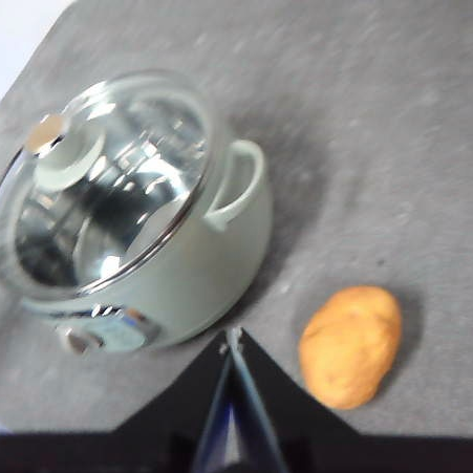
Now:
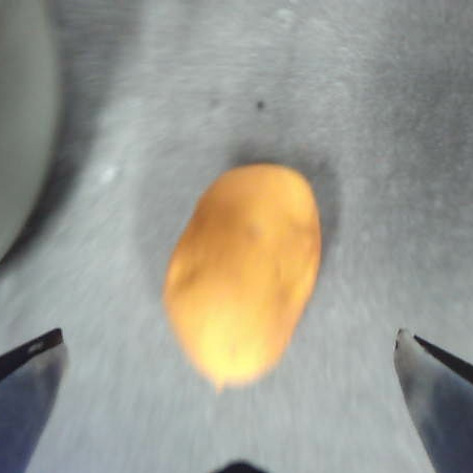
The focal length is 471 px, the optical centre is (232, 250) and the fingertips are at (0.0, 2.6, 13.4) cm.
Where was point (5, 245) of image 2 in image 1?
[219, 315]
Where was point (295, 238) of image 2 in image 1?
[377, 323]
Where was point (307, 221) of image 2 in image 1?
[388, 316]
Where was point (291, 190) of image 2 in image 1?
[379, 298]
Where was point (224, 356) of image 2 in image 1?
[326, 381]
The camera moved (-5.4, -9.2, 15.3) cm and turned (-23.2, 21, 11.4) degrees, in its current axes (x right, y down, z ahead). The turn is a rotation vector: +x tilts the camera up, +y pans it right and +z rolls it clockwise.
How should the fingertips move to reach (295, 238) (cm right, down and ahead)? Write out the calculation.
In image 1: (377, 323)
Lens distortion: small
With the camera's turn undone = (377, 323) rotated by (23.2, -21, -11.4) degrees = (192, 117)
Disparity in y = 117 - 238 = -121 px
Pixels from centre = 117 - 250 = -133 px
Depth = (focal length × move down - pixels from centre × move ahead) / disparity = (471 × (-9.2) - (-133) × 15.3) / (-121) = (-4333.2 - (-2034.9)) / (-121) = -2298.3 / (-121) = 19.0 cm
Right of the camera = (x - centre x) × depth / focal length = (295 - 232) × 19.0 / 471 = 2.5 cm
Down from the camera = (y - centre y) × depth / focal length = (238 - 250) × 19.0 / 471 = -0.5 cm
Offset = (right, down, depth) - fingertips = (2.5, -0.5, 19.0) - (0.0, 2.6, 13.4) = (2.5, -3.1, 5.6) cm
Is that point where the fingertips would close? no
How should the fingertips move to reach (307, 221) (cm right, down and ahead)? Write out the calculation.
In image 1: (388, 316)
Lens distortion: small
With the camera's turn undone = (388, 316) rotated by (23.2, -21, -11.4) degrees = (201, 108)
Disparity in y = 108 - 221 = -113 px
Pixels from centre = 108 - 250 = -142 px
Depth = (focal length × move down - pixels from centre × move ahead) / disparity = (471 × (-9.2) - (-142) × 15.3) / (-113) = (-4333.2 - (-2172.6)) / (-113) = -2160.6 / (-113) = 19.1 cm
Right of the camera = (x - centre x) × depth / focal length = (307 - 232) × 19.1 / 471 = 3.0 cm
Down from the camera = (y - centre y) × depth / focal length = (221 - 250) × 19.1 / 471 = -1.2 cm
Offset = (right, down, depth) - fingertips = (3.0, -1.2, 19.1) - (0.0, 2.6, 13.4) = (3.0, -3.8, 5.7) cm
Is that point where the fingertips would close? no
